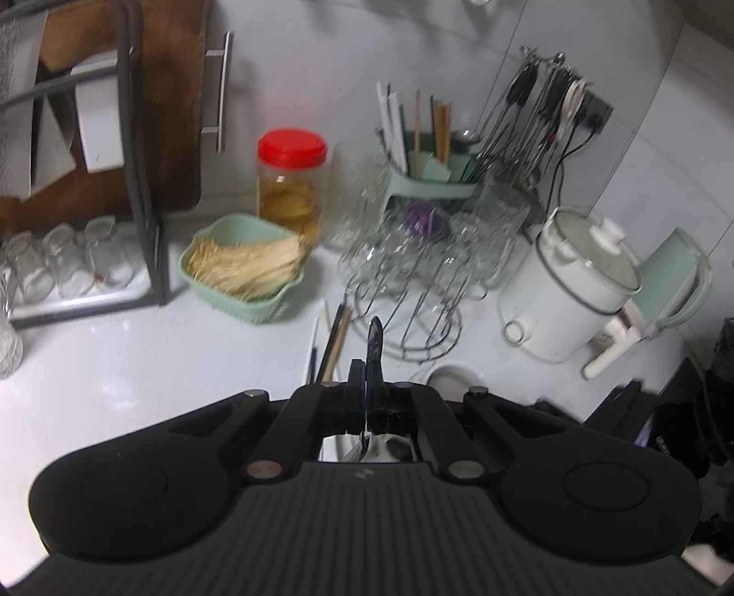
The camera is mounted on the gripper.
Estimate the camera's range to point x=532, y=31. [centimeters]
The depth is 41.6 cm.
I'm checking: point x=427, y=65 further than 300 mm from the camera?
yes
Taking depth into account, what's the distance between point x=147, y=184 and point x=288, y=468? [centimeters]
Looks like 38.8 cm.
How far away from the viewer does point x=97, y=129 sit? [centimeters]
It's about 20.8 cm away.
